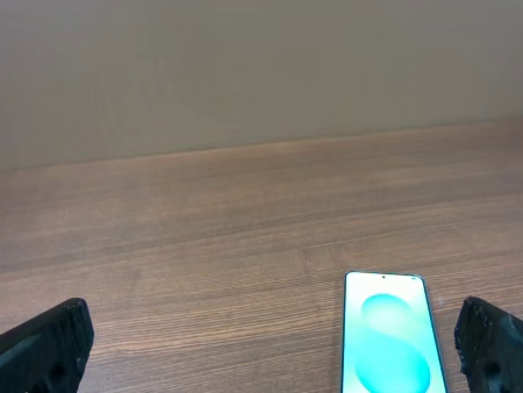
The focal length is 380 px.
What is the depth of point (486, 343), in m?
0.084
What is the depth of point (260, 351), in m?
0.287
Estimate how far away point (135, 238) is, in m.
0.422
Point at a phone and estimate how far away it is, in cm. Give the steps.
Position in the image: (391, 359)
Opposite edges: (343, 332), (434, 332)
Size in pixels = 434 − 343 = 91 px
Actual size ≈ 6.8 cm
Depth = focal length × actual size / size in pixels = 380 × 6.8 / 91 = 28.4 cm
